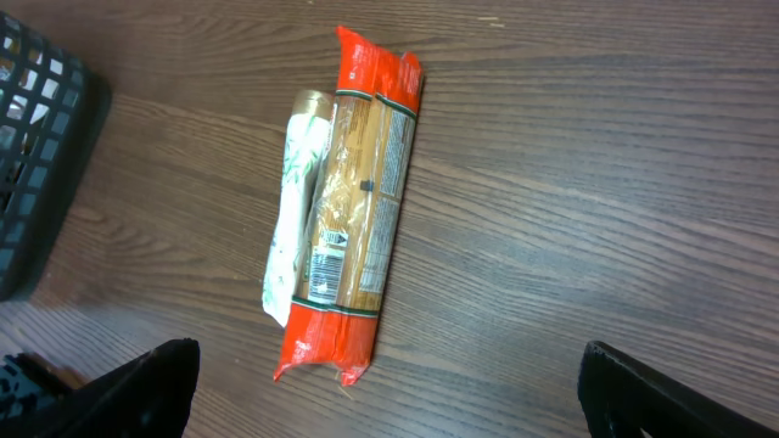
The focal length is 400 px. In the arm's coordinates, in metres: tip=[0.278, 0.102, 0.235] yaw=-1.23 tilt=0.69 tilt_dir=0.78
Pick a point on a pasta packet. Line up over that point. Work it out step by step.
Pasta packet: at (358, 194)
Where the gripper would land: (486, 312)
Error right in the image ~ -0.097 m
Error up in the image ~ 0.096 m
Image right, in the arm's axes = (cos(yaw), sin(yaw)) = (cos(-1.23), sin(-1.23)) = (0.334, -0.942)
Image up, in the arm's axes = (-sin(yaw), cos(yaw)) = (0.942, 0.334)
Move = error right * image right + error up * image up = -0.097 * (0.334, -0.942) + 0.096 * (0.942, 0.334) = (0.058, 0.123) m
New position = tip + move = (0.278, 0.102) + (0.058, 0.123) = (0.336, 0.225) m
Length of the move = sqrt(0.058**2 + 0.123**2) = 0.136 m
Already lined up (within 0.02 m)? 0.136 >= 0.02, so no
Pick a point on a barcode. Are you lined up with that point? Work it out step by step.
Barcode: at (325, 257)
Where the gripper would land: (486, 312)
Error right in the image ~ -0.121 m
Error up in the image ~ 0.043 m
Image right, in the arm's axes = (cos(yaw), sin(yaw)) = (cos(-1.23), sin(-1.23)) = (0.334, -0.942)
Image up, in the arm's axes = (-sin(yaw), cos(yaw)) = (0.942, 0.334)
Move = error right * image right + error up * image up = -0.121 * (0.334, -0.942) + 0.043 * (0.942, 0.334) = (0.000, 0.128) m
New position = tip + move = (0.278, 0.102) + (0.000, 0.128) = (0.278, 0.230) m
Length of the move = sqrt(0.000**2 + 0.128**2) = 0.128 m
Lined up (within 0.02 m)? 0.128 >= 0.02, so no
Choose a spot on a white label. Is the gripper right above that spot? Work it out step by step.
White label: at (385, 219)
Where the gripper would land: (486, 312)
Error right in the image ~ -0.082 m
Error up in the image ~ 0.078 m
Image right, in the arm's axes = (cos(yaw), sin(yaw)) = (cos(-1.23), sin(-1.23)) = (0.334, -0.942)
Image up, in the arm's axes = (-sin(yaw), cos(yaw)) = (0.942, 0.334)
Move = error right * image right + error up * image up = -0.082 * (0.334, -0.942) + 0.078 * (0.942, 0.334) = (0.046, 0.103) m
New position = tip + move = (0.278, 0.102) + (0.046, 0.103) = (0.324, 0.205) m
Length of the move = sqrt(0.046**2 + 0.103**2) = 0.113 m
Lined up (within 0.02 m)? 0.113 >= 0.02, so no
